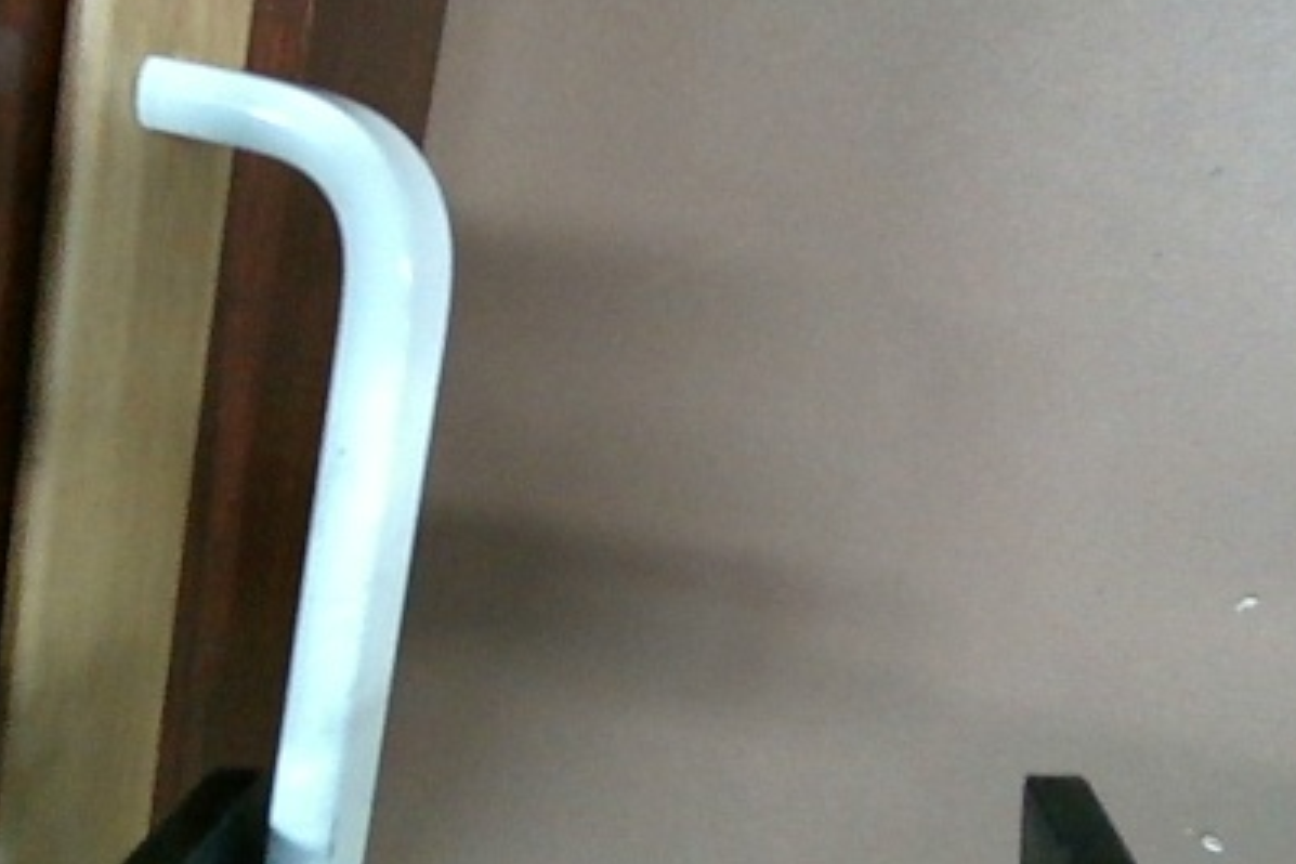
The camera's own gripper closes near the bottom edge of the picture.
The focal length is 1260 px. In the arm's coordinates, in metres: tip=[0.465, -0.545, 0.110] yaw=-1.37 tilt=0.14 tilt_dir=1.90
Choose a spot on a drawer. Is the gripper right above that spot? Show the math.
Drawer: pixel (141, 417)
Where the gripper would land: (761, 584)
Offset right in the image ≈ -0.061 m
Offset up in the image ≈ 0.057 m
Image right, in the arm's axes = (cos(yaw), sin(yaw)) = (cos(-1.37), sin(-1.37)) = (0.199, -0.980)
Image up, in the arm's axes = (-sin(yaw), cos(yaw)) = (0.980, 0.199)
Move = offset right · image right + offset up · image up = -0.061 · (0.199, -0.980) + 0.057 · (0.980, 0.199) = (0.044, 0.071) m
Goal = tip + move = (0.465, -0.545) + (0.044, 0.071) = (0.509, -0.474) m
Length of the move = √(0.044² + 0.071²) = 0.084 m
Lined up (within 0.02 m)? 0.084 ≥ 0.02, so no
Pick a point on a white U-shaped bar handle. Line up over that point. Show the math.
White U-shaped bar handle: pixel (349, 583)
Where the gripper would land: (761, 584)
Offset right in the image ≈ -0.024 m
Offset up in the image ≈ 0.044 m
Image right, in the arm's axes = (cos(yaw), sin(yaw)) = (cos(-1.37), sin(-1.37)) = (0.199, -0.980)
Image up, in the arm's axes = (-sin(yaw), cos(yaw)) = (0.980, 0.199)
Move = offset right · image right + offset up · image up = -0.024 · (0.199, -0.980) + 0.044 · (0.980, 0.199) = (0.038, 0.032) m
Goal = tip + move = (0.465, -0.545) + (0.038, 0.032) = (0.503, -0.513) m
Length of the move = √(0.038² + 0.032²) = 0.050 m
Lined up before the move (within 0.02 m)? 0.050 ≥ 0.02, so no
